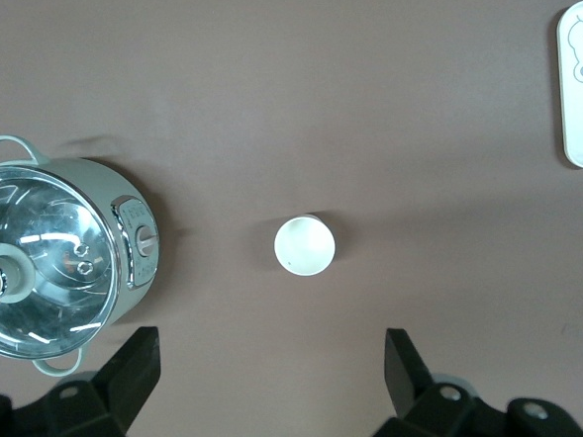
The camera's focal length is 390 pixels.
the cup sideways correction (cm) = 2.2 right
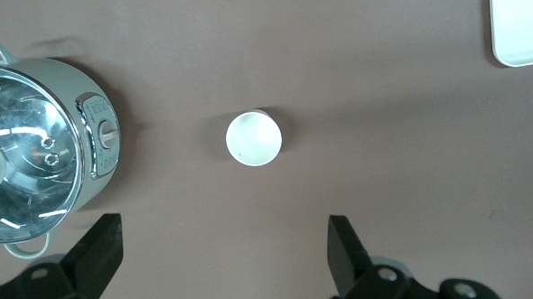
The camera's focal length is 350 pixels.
the pot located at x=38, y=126 sideways correction (cm) = 29.1 left
